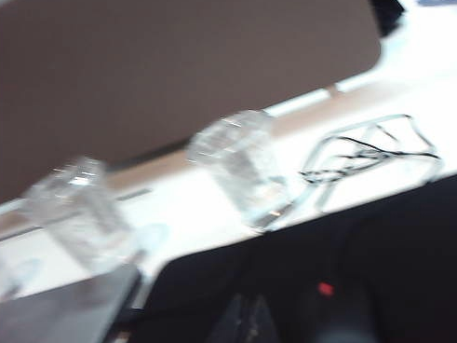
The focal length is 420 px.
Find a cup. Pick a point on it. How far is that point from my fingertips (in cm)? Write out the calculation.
Where the fingertips would meet: pixel (251, 314), depth: about 9.6 cm
Cup: pixel (235, 150), depth: about 39.2 cm
Forward = object depth - fingertip depth = 39.2 - 9.6 = 29.6 cm
Right of the fingertips: about -4.3 cm
Down from the fingertips: about -3.6 cm
Total distance = sqrt(forward^2 + right^2 + down^2) = sqrt(29.6^2 + (-4.3)^2 + (-3.6)^2) = 30.1 cm
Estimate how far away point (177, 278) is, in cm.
42.8
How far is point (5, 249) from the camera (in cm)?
71.1
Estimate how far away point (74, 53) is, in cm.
70.9
